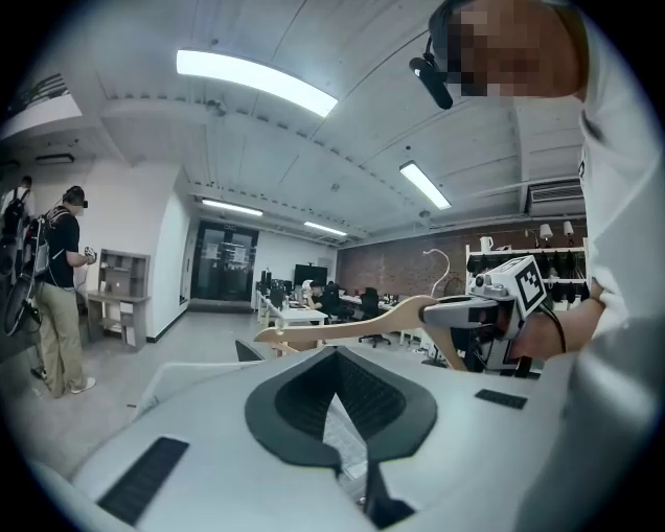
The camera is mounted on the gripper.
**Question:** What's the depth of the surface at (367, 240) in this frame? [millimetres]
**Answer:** 4946 millimetres

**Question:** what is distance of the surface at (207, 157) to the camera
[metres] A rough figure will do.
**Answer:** 1.77 metres

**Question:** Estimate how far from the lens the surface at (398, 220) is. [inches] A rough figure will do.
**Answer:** 150 inches

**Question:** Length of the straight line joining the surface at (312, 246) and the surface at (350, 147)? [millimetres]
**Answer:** 4175 millimetres

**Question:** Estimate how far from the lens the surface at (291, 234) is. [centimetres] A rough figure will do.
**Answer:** 498 centimetres

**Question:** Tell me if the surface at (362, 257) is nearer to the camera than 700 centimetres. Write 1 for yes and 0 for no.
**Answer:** 1

